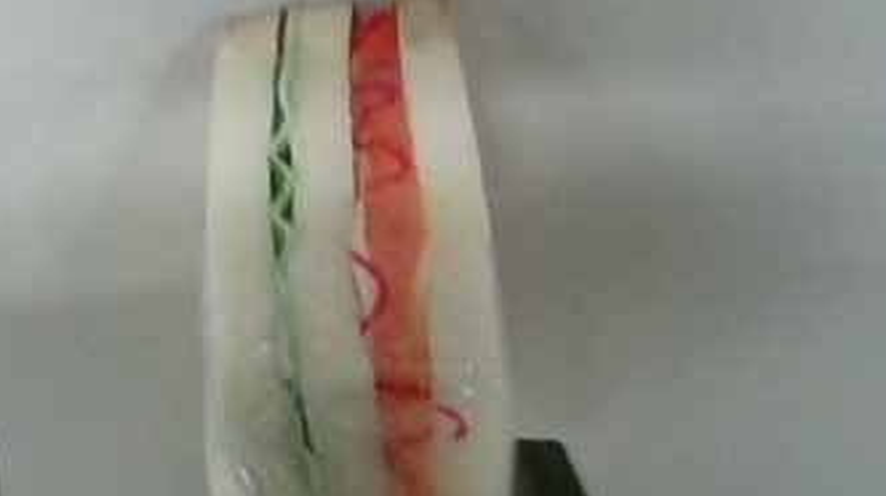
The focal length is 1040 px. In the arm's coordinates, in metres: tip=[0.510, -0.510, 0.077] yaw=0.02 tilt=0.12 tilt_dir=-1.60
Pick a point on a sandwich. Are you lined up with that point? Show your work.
Sandwich: pixel (358, 286)
Where the gripper would land: (266, 429)
Offset right in the image: about 0.016 m
Offset up in the image: about 0.021 m
Image right, in the arm's axes = (cos(yaw), sin(yaw)) = (cos(0.02), sin(0.02)) = (1.000, 0.020)
Image up, in the arm's axes = (-sin(yaw), cos(yaw)) = (-0.020, 1.000)
Move = offset right * image right + offset up * image up = 0.016 * (1.000, 0.020) + 0.021 * (-0.020, 1.000) = (0.016, 0.021) m
Target = tip + move = (0.510, -0.510) + (0.016, 0.021) = (0.526, -0.489) m
Distance to move = sqrt(0.016^2 + 0.021^2) = 0.026 m
Lined up (within 0.02 m)? 0.026 >= 0.02, so no
